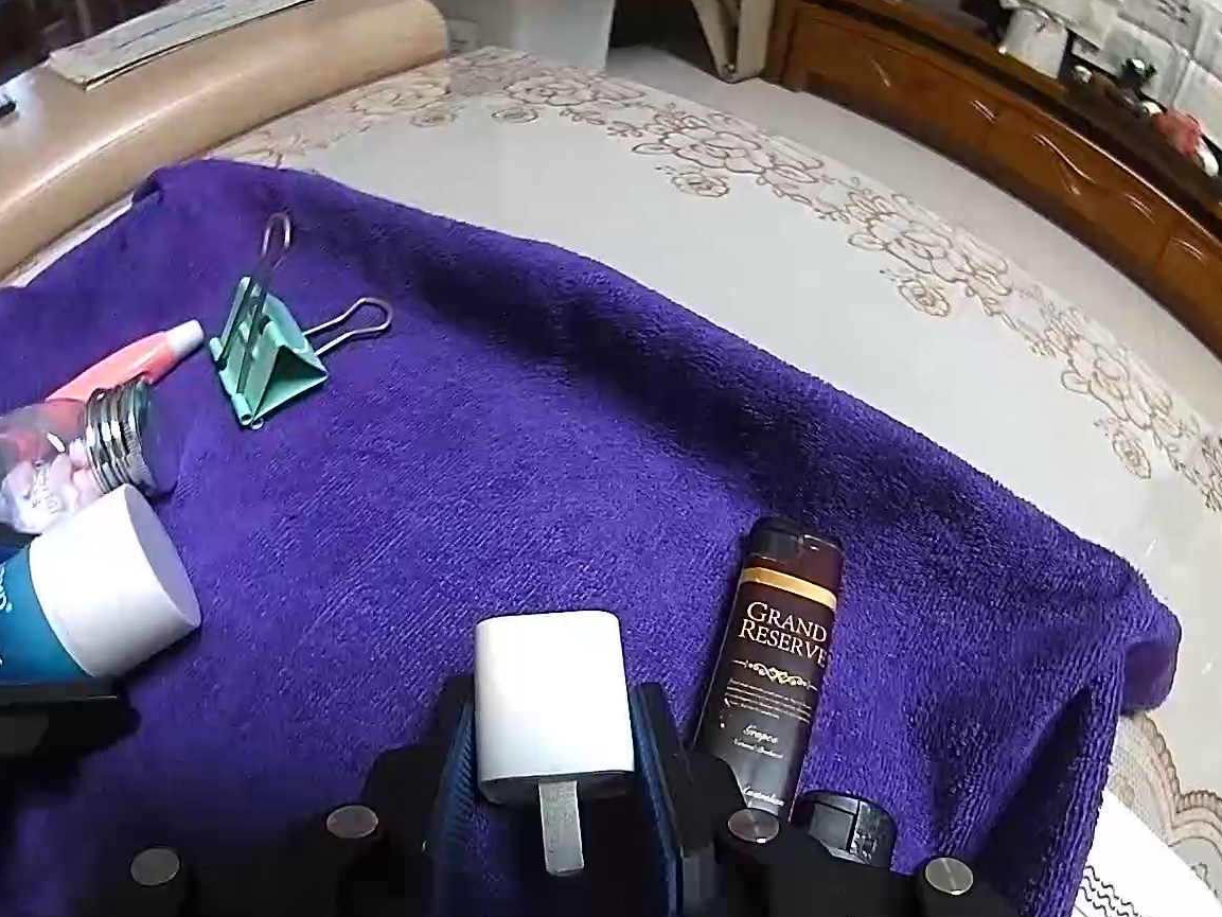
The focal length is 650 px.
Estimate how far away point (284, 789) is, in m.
0.115
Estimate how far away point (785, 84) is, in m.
1.470
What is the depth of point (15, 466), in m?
0.120
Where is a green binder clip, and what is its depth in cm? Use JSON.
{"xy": [266, 359], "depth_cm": 15.6}
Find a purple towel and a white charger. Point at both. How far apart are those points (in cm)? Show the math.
Purple towel: pixel (549, 437), depth ≈ 16.4 cm
White charger: pixel (554, 733), depth ≈ 10.0 cm
Offset across the image ≈ 5.6 cm
Depth offset = 16.4 − 10.0 = 6.4 cm
Total distance = √(offset across the image² + depth offset²) = √(5.6² + 6.4²) = 8.5 cm
